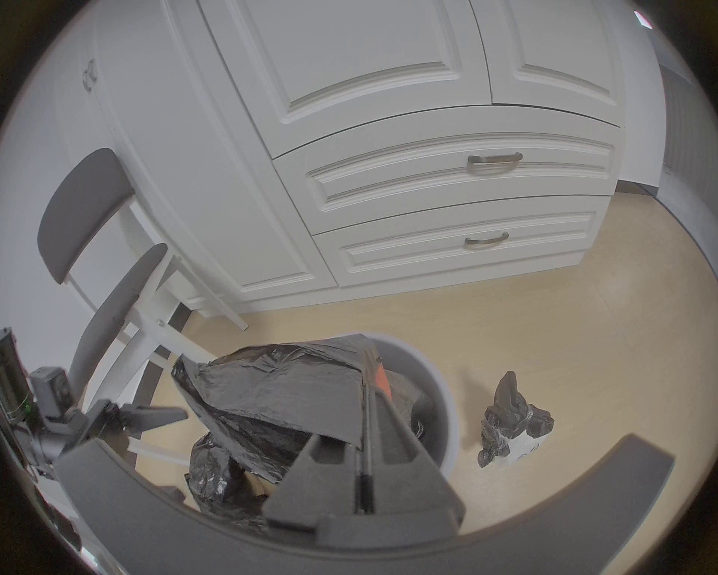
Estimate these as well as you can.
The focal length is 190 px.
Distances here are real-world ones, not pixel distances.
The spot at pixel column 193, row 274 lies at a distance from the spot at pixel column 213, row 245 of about 0.13 meters.
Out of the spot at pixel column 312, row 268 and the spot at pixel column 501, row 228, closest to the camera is the spot at pixel column 501, row 228.
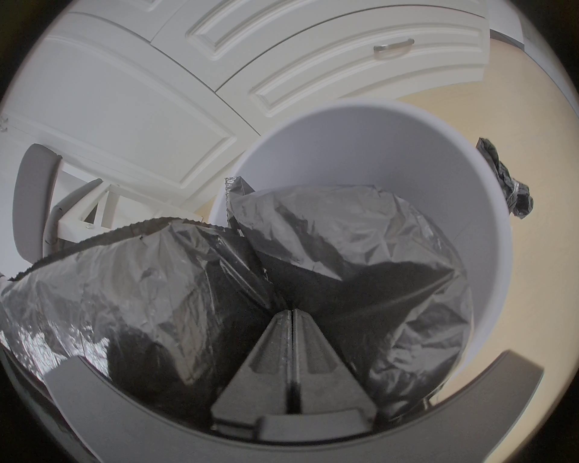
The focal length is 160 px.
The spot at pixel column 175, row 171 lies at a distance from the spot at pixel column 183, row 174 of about 0.03 meters.
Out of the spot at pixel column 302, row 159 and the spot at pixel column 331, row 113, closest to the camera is the spot at pixel column 331, row 113.
